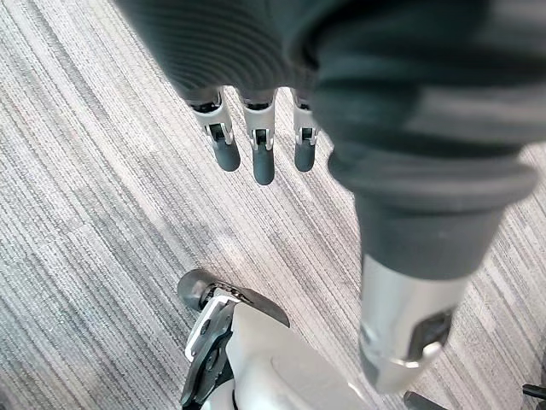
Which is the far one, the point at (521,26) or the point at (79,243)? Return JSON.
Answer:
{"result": "point at (79,243)"}
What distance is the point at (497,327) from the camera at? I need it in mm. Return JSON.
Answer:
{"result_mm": 608}
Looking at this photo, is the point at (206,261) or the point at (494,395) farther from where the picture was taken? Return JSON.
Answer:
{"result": "point at (494,395)"}
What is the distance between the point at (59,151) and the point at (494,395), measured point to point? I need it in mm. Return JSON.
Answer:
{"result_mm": 1011}
